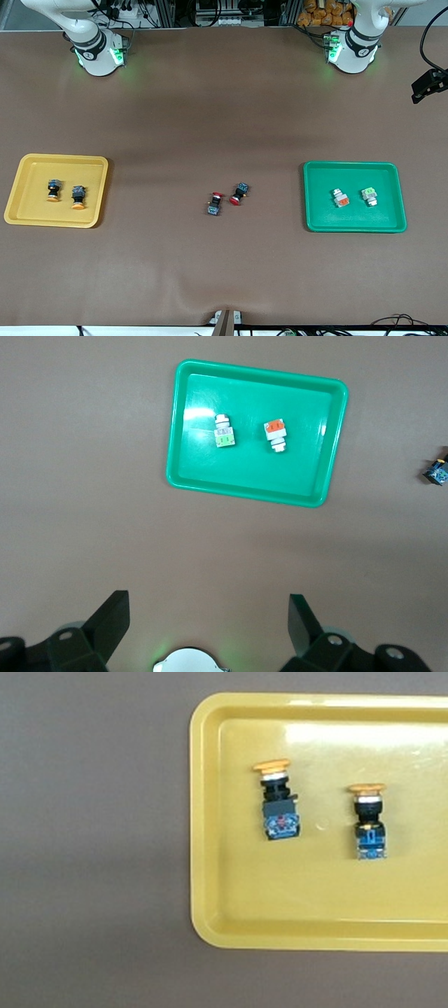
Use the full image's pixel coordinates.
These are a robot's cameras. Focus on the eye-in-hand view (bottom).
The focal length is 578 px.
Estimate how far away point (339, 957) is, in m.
0.635
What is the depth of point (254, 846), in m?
0.623
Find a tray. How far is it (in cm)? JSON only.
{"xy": [438, 892], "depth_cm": 62.7}
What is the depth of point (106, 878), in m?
0.626
